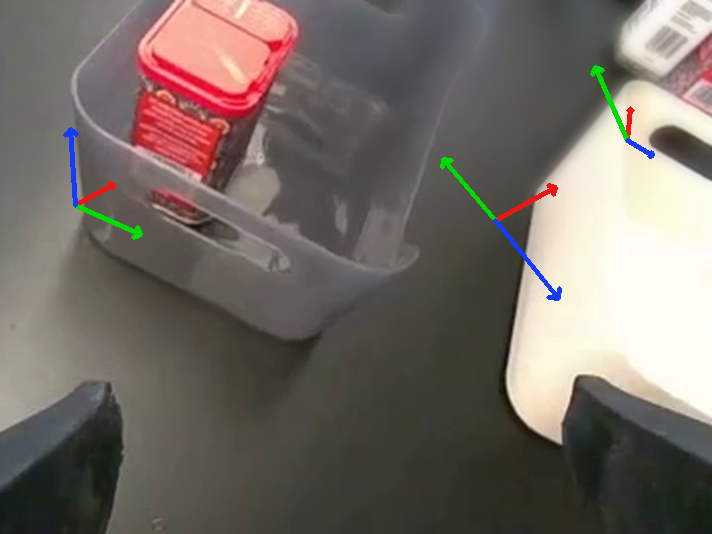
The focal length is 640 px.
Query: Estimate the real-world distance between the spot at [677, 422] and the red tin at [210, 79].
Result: approximately 19.0 cm
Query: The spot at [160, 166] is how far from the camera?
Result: approximately 20.6 cm
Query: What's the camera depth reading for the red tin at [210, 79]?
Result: approximately 22.8 cm
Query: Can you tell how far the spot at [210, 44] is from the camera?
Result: approximately 23.7 cm
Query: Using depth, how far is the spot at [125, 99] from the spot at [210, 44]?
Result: approximately 4.2 cm
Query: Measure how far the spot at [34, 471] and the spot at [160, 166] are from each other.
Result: approximately 15.1 cm
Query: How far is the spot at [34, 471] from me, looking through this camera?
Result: approximately 6.8 cm
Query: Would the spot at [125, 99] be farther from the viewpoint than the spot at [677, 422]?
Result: yes
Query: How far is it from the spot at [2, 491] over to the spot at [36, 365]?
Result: approximately 19.4 cm
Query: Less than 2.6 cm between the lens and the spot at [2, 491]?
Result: no
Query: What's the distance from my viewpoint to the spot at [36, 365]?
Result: approximately 23.5 cm
